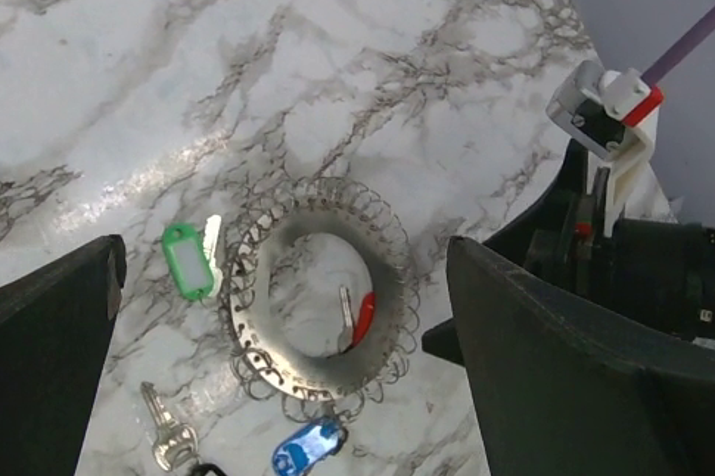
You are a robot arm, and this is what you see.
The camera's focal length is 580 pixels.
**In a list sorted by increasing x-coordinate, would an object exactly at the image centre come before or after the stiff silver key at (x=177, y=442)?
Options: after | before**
after

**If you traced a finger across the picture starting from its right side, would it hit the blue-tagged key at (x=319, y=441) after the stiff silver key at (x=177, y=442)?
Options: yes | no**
no

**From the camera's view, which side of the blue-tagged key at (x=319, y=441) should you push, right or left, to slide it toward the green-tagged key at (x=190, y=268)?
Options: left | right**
right

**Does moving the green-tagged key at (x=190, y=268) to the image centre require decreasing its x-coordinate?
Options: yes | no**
no

